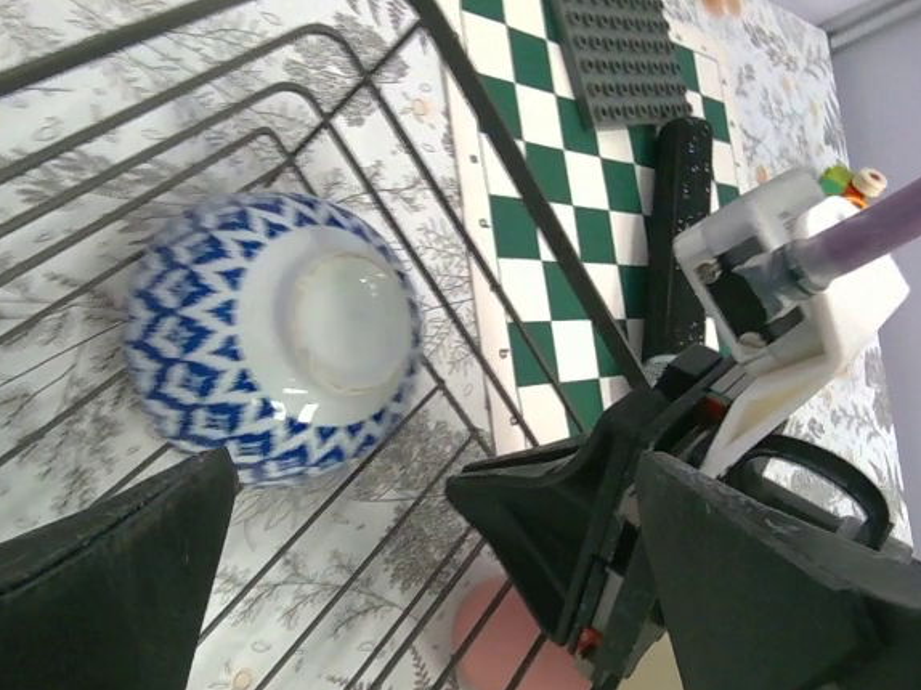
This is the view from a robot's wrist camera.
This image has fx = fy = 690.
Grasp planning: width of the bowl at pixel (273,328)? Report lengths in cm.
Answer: Looks like 9.7 centimetres.
